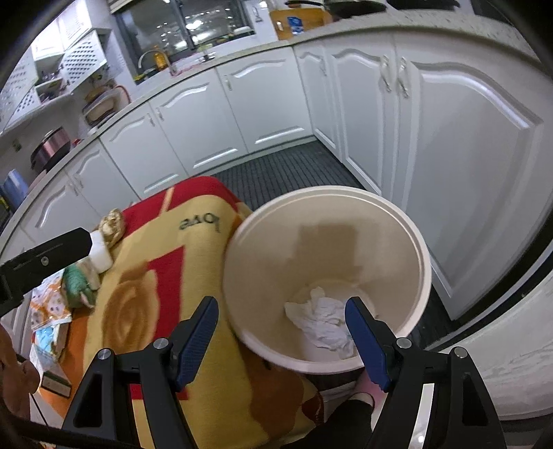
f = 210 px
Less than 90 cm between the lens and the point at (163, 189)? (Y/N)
N
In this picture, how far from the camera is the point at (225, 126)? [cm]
117.2 cm
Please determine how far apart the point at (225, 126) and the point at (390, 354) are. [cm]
141.6 cm
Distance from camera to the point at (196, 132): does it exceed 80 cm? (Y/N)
Y
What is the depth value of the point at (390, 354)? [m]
0.066 m
